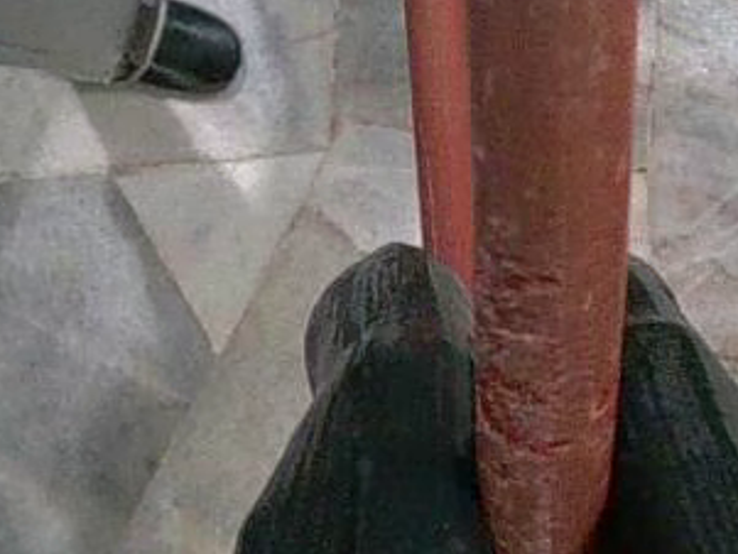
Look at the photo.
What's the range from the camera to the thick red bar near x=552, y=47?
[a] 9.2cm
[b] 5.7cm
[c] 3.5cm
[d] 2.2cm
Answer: [b] 5.7cm
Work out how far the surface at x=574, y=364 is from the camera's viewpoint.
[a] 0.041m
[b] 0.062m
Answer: [b] 0.062m
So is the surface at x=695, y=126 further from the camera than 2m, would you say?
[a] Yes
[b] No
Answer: [b] No
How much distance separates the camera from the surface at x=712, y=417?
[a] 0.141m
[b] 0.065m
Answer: [b] 0.065m
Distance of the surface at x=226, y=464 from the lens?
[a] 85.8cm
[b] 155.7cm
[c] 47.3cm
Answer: [a] 85.8cm
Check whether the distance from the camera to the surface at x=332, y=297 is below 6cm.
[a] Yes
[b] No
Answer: [b] No
